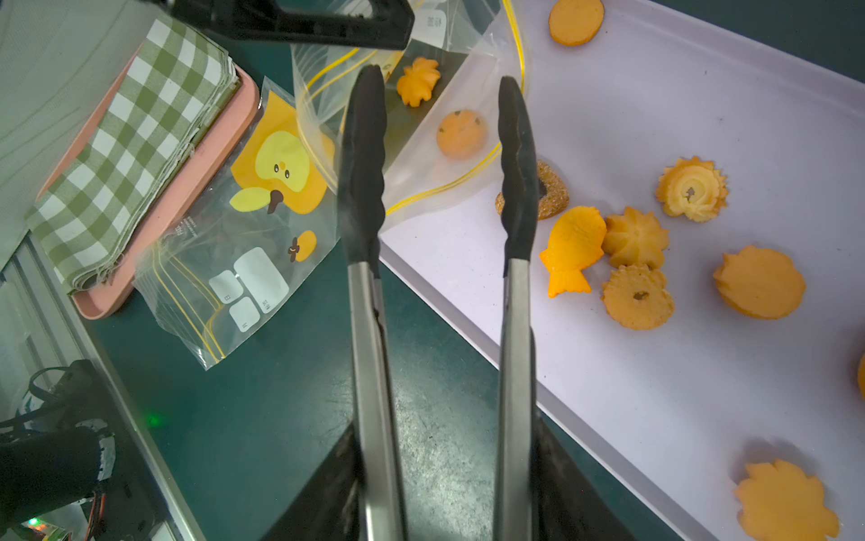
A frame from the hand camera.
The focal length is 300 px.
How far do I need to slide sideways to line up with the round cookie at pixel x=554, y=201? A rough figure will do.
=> Right 8 cm
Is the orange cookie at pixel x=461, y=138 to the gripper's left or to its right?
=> Right
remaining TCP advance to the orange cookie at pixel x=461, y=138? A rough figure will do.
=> About 21 cm
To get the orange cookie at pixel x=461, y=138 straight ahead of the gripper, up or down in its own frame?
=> Up
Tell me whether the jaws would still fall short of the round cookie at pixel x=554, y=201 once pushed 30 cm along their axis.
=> No
